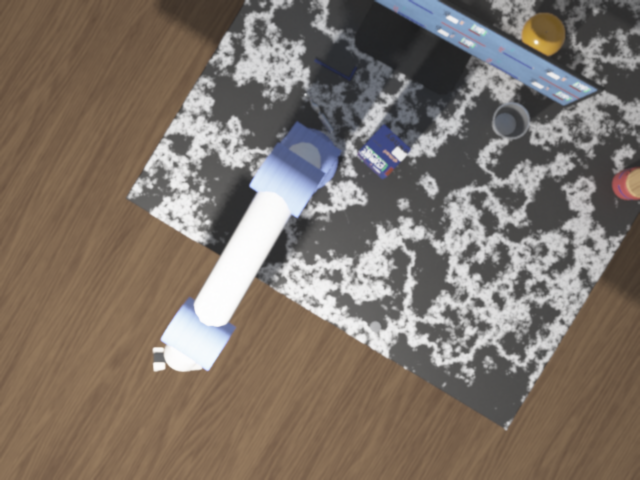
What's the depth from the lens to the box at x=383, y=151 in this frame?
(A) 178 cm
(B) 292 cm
B
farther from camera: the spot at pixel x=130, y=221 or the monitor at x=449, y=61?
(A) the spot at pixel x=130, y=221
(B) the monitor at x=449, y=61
A
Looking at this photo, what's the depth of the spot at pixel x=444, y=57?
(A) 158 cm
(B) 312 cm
B
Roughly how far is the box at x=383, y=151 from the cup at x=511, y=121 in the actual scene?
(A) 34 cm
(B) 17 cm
A
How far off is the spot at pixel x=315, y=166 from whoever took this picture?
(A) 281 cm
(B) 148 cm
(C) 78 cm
A
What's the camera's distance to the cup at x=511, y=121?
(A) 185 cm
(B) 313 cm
B
